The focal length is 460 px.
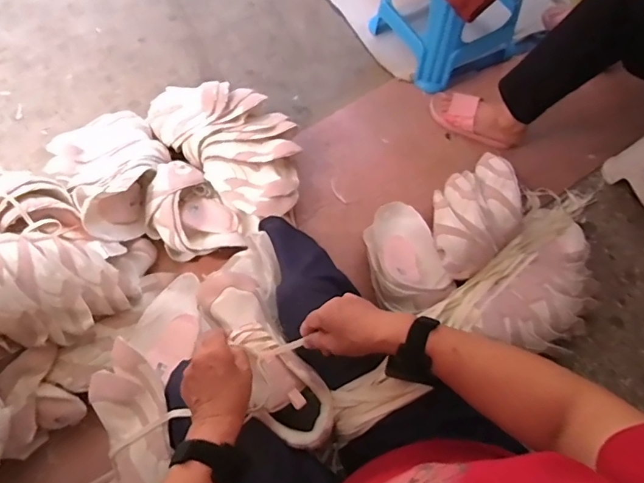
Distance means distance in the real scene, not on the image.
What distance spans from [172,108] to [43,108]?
435 mm

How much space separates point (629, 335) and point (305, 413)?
2.737 ft

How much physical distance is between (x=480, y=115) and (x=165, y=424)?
3.188ft

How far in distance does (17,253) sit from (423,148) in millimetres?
907

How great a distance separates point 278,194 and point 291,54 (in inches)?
20.53

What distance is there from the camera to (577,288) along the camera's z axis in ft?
3.084

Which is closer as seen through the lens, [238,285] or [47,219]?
[238,285]

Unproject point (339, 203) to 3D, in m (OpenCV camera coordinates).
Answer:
(0.042, -0.092, 1.117)

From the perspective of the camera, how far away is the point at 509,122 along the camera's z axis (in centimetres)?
111.5

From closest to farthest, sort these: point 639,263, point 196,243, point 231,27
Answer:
point 196,243
point 639,263
point 231,27

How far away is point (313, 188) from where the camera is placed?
1.127 m

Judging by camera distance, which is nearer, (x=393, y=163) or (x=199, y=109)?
(x=199, y=109)

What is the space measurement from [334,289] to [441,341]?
8.00 inches

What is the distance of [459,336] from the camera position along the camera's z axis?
46.1cm

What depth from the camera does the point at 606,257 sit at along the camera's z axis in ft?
3.662

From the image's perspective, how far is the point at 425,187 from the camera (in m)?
1.145

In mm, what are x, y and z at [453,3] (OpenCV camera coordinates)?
(276, -499, 970)

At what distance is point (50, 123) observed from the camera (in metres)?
1.219

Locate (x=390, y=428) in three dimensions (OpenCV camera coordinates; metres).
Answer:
(0.084, 0.230, 0.571)

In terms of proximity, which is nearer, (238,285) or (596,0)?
(238,285)

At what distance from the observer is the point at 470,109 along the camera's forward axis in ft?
3.835

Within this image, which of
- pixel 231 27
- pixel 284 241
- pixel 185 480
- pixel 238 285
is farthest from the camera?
pixel 231 27

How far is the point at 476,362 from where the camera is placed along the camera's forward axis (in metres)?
0.451
